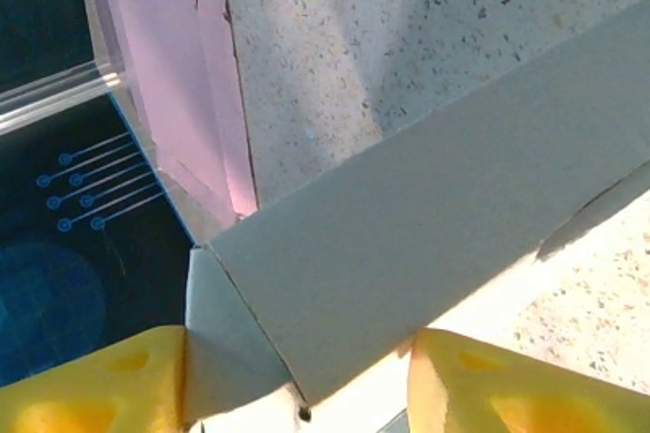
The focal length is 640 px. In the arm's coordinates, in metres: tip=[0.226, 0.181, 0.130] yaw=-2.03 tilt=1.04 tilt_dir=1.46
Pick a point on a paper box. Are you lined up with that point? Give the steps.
Paper box: pixel (425, 234)
Spot straight below the gripper: (305, 363)
Gap right in the picture ≈ -0.004 m
Gap up in the picture ≈ 0.009 m
Picture right, in the arm's axes = (cos(yaw), sin(yaw)) = (cos(-2.03), sin(-2.03)) = (-0.443, -0.896)
Picture up, in the arm's axes = (-sin(yaw), cos(yaw)) = (0.896, -0.443)
Move = gap right × picture right + gap up × picture up = -0.004 × (-0.443, -0.896) + 0.009 × (0.896, -0.443) = (0.010, 0.000) m
Target = tip + move = (0.226, 0.181) + (0.010, 0.000) = (0.236, 0.181) m
Distance to move = √(0.010² + 0.000²) = 0.010 m
Lined up (within 0.02 m)? 0.010 < 0.02, so yes
